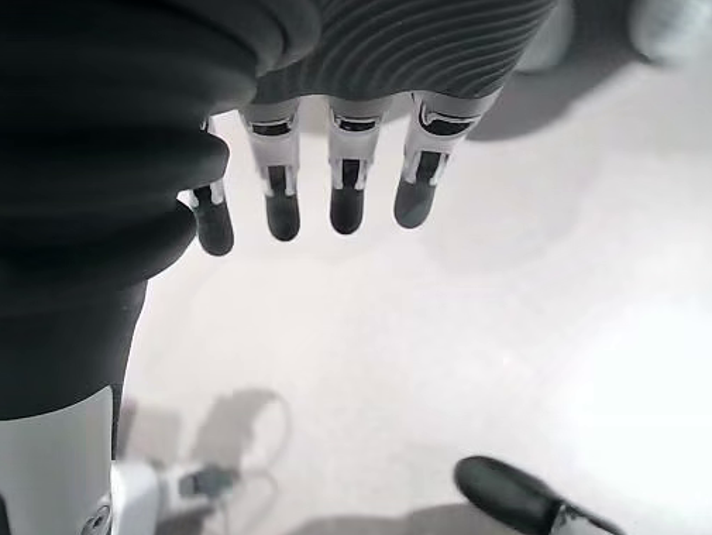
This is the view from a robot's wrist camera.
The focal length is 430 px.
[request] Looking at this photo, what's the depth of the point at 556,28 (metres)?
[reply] Roughly 0.576 metres from the viewpoint.
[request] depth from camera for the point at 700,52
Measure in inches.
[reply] About 20.9 inches from the camera.
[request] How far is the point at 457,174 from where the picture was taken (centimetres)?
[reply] About 57.2 centimetres.
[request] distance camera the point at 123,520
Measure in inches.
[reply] About 15.5 inches.
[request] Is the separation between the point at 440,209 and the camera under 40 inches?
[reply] Yes
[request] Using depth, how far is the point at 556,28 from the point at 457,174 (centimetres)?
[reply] About 21.2 centimetres apart.
